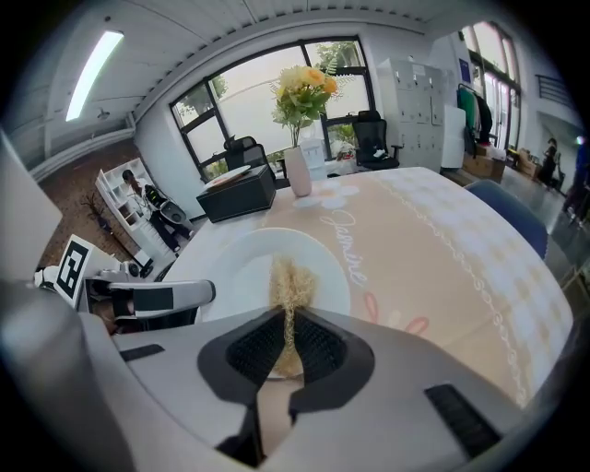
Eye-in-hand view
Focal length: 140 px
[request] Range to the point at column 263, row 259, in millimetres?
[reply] 148 millimetres
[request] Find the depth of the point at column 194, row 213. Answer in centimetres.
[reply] 271.5 centimetres
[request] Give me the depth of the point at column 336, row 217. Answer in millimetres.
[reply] 261 millimetres
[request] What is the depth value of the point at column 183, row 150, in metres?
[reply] 2.005 metres
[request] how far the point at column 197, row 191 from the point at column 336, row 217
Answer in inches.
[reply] 122.3 inches
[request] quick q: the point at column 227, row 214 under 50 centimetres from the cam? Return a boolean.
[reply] true
